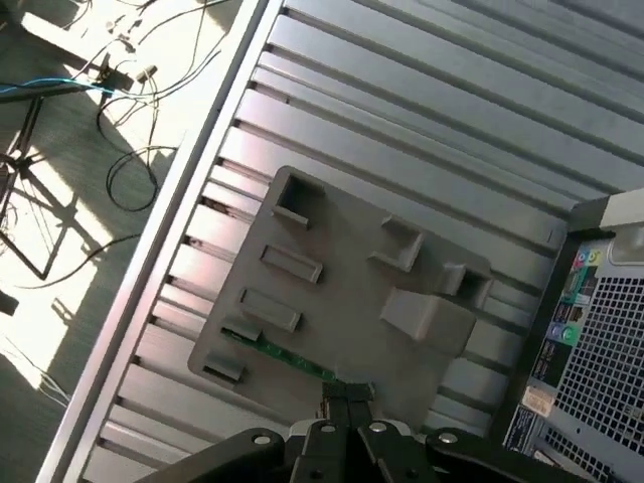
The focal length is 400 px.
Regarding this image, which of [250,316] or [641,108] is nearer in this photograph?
[250,316]

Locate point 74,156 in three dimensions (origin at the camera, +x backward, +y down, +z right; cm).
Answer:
(-119.6, -27.6, -74.3)

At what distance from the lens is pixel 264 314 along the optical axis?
350 mm

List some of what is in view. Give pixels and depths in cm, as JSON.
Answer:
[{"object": "grey holder plate", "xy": [342, 271], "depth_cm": 36.4}, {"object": "slatted table", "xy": [424, 91], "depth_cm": 38.0}]

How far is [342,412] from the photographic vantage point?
13.7cm

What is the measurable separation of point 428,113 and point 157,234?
0.920 feet

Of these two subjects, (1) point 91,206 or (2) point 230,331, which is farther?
(1) point 91,206

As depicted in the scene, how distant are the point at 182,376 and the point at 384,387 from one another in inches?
7.30

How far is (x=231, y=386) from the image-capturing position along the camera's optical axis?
33.7cm

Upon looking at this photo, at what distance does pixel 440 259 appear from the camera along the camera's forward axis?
0.367 metres

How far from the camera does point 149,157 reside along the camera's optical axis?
120.9 centimetres

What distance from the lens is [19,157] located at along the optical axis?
1174mm

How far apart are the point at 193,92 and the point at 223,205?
3.292 feet

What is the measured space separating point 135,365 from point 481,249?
1.112ft

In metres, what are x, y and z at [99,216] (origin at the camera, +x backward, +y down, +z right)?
(-1.196, -0.092, -0.668)

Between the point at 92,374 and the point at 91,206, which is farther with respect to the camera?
the point at 91,206

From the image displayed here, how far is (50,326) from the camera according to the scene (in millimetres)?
1182

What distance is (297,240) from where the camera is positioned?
364mm
